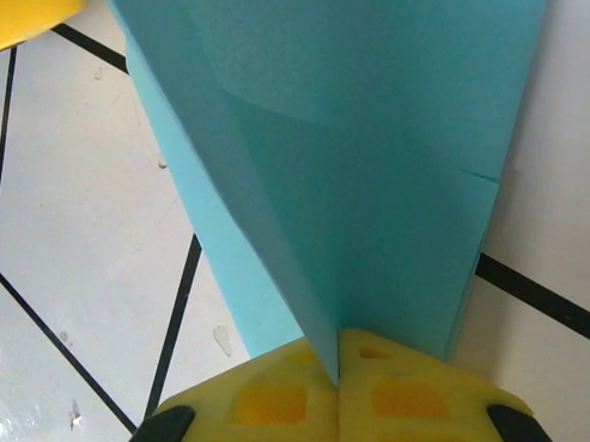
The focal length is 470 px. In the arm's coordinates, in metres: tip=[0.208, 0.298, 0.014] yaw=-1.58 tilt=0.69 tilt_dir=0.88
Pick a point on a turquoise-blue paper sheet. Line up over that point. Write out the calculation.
Turquoise-blue paper sheet: at (330, 41)
Spot straight below the gripper: (345, 349)
Gap right in the image ≈ 0.004 m
Gap up in the image ≈ 0.059 m
Image right, in the arm's axes = (cos(yaw), sin(yaw)) = (cos(-1.58), sin(-1.58)) = (-0.009, -1.000)
Image up, in the arm's axes = (-sin(yaw), cos(yaw)) = (1.000, -0.009)
Move = gap right * image right + gap up * image up = 0.004 * (-0.009, -1.000) + 0.059 * (1.000, -0.009) = (0.059, -0.005) m
Target = tip + move = (0.208, 0.298) + (0.059, -0.005) = (0.267, 0.293) m
Distance to move = sqrt(0.059^2 + (-0.005)^2) = 0.059 m
Already lined up (within 0.02 m)? 0.059 >= 0.02, so no
